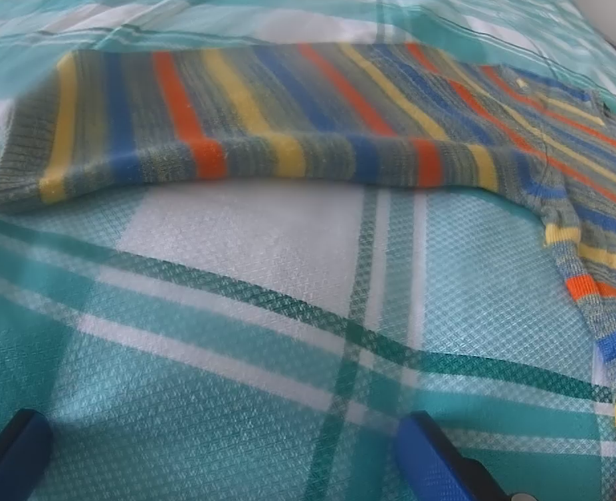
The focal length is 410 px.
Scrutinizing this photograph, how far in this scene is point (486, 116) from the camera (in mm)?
202

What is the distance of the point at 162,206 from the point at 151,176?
0.045 ft

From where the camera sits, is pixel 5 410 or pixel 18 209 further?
pixel 18 209

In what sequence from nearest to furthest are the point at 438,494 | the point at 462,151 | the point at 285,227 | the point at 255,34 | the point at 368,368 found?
1. the point at 438,494
2. the point at 368,368
3. the point at 285,227
4. the point at 462,151
5. the point at 255,34

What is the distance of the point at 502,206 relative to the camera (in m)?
0.16

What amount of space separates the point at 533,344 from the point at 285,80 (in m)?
0.15

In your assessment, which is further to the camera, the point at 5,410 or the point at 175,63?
the point at 175,63

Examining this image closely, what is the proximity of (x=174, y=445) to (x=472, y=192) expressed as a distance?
14.8 cm

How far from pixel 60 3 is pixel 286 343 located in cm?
39.7

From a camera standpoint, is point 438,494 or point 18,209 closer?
point 438,494

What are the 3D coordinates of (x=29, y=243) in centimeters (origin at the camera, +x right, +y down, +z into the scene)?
(-8.7, -0.4, 10.9)

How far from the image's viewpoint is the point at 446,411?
0.323 feet

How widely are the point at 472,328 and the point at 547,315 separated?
3.8 centimetres

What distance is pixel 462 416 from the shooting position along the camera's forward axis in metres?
0.10

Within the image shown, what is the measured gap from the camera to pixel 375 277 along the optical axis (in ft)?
0.41

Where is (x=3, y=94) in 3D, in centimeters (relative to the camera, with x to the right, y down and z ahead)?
(-15.7, -9.2, 16.6)

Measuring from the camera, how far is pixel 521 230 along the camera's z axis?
0.515 feet

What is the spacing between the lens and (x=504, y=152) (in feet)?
0.57

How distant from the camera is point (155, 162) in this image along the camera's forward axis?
0.435 ft

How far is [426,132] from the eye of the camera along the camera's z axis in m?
0.17

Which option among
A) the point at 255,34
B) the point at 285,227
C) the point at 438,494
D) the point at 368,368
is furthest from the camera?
the point at 255,34

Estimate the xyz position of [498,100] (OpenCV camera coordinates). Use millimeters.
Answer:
(122, -94, 225)
